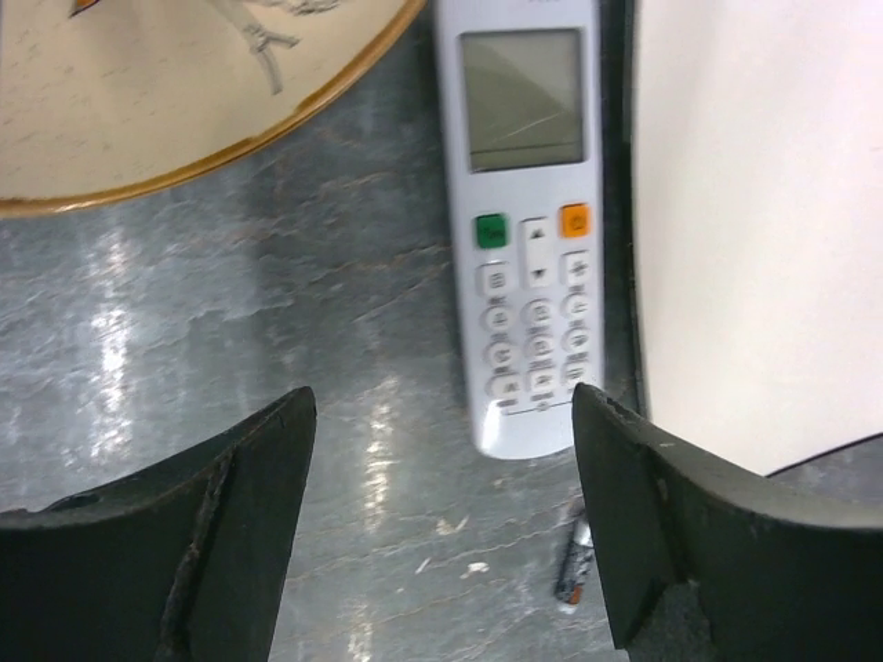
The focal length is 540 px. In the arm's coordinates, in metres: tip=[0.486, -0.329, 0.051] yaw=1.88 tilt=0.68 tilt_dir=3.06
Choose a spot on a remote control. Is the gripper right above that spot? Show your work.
Remote control: pixel (519, 61)
Where the gripper would land: (410, 364)
Error right in the picture ≈ 0.027 m
Error up in the picture ≈ 0.091 m
Picture right, in the arm's axes = (cos(yaw), sin(yaw)) = (cos(1.88), sin(1.88)) = (-0.304, 0.953)
Picture up, in the arm's axes = (-sin(yaw), cos(yaw)) = (-0.953, -0.304)
Move = error right × picture right + error up × picture up = 0.027 × (-0.304, 0.953) + 0.091 × (-0.953, -0.304) = (-0.095, -0.002) m
Target = tip + move = (0.486, -0.329) + (-0.095, -0.002) = (0.391, -0.331) m
Length of the move = √((-0.095)² + (-0.002)²) = 0.095 m
Lined up (within 0.02 m)? 0.095 ≥ 0.02, so no
